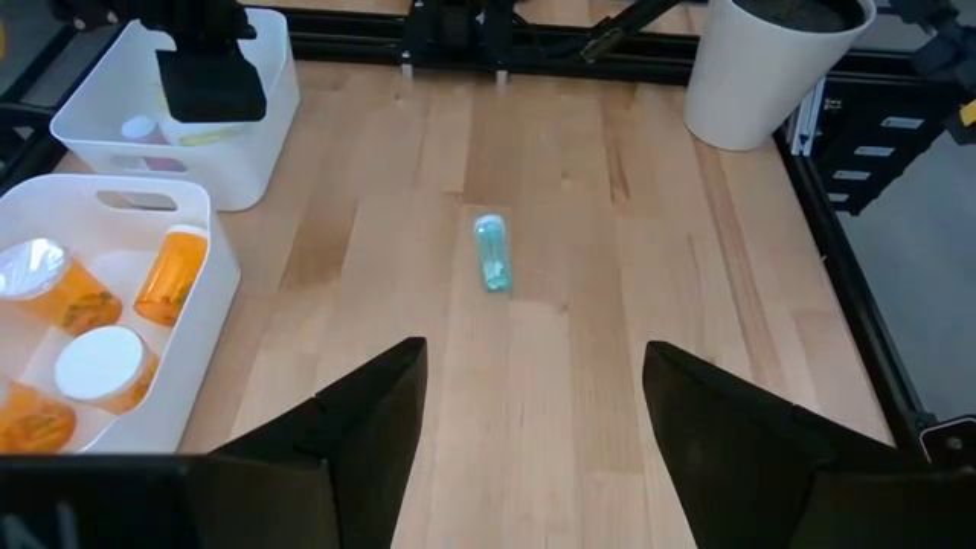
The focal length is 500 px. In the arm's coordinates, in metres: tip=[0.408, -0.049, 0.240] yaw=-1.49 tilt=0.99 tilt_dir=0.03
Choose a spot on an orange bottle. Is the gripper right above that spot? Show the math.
Orange bottle: pixel (49, 282)
Spot straight below the gripper: (485, 546)
Gap right in the picture ≈ -0.286 m
Gap up in the picture ≈ 0.139 m
Picture right, in the arm's axes = (cos(yaw), sin(yaw)) = (cos(-1.49), sin(-1.49)) = (0.081, -0.997)
Picture up, in the arm's axes = (-sin(yaw), cos(yaw)) = (0.997, 0.081)
Move = gap right * picture right + gap up * picture up = -0.286 * (0.081, -0.997) + 0.139 * (0.997, 0.081) = (0.115, 0.296) m
Target = tip + move = (0.408, -0.049) + (0.115, 0.296) = (0.523, 0.247) m
Distance to move = sqrt(0.115^2 + 0.296^2) = 0.318 m
Lined up (within 0.02 m)? 0.318 >= 0.02, so no
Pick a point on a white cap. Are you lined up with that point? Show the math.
White cap: pixel (99, 360)
Spot straight below the gripper: (485, 546)
Gap right in the picture ≈ -0.230 m
Gap up in the picture ≈ 0.085 m
Picture right, in the arm's axes = (cos(yaw), sin(yaw)) = (cos(-1.49), sin(-1.49)) = (0.081, -0.997)
Picture up, in the arm's axes = (-sin(yaw), cos(yaw)) = (0.997, 0.081)
Move = gap right * picture right + gap up * picture up = -0.230 * (0.081, -0.997) + 0.085 * (0.997, 0.081) = (0.066, 0.236) m
Target = tip + move = (0.408, -0.049) + (0.066, 0.236) = (0.474, 0.187) m
Distance to move = sqrt(0.066^2 + 0.236^2) = 0.245 m
Lined up (within 0.02 m)? 0.245 >= 0.02, so no
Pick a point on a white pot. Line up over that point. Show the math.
White pot: pixel (764, 61)
Spot straight below the gripper: (485, 546)
Gap right in the picture ≈ 0.237 m
Gap up in the picture ≈ 0.358 m
Picture right, in the arm's axes = (cos(yaw), sin(yaw)) = (cos(-1.49), sin(-1.49)) = (0.081, -0.997)
Picture up, in the arm's axes = (-sin(yaw), cos(yaw)) = (0.997, 0.081)
Move = gap right * picture right + gap up * picture up = 0.237 * (0.081, -0.997) + 0.358 * (0.997, 0.081) = (0.376, -0.207) m
Target = tip + move = (0.408, -0.049) + (0.376, -0.207) = (0.784, -0.256) m
Distance to move = sqrt(0.376^2 + (-0.207)^2) = 0.429 m
Lined up to begin with (within 0.02 m)? 0.429 >= 0.02, so no
